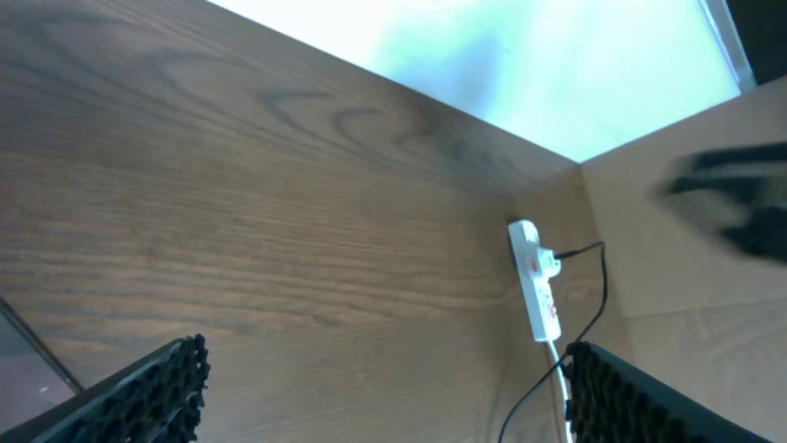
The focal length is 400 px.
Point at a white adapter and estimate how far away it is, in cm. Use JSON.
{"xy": [536, 262], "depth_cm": 66.3}
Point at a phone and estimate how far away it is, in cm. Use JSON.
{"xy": [39, 385], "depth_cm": 24.8}
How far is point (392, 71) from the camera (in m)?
0.60
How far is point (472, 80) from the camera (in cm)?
65.4
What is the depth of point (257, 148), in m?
0.42
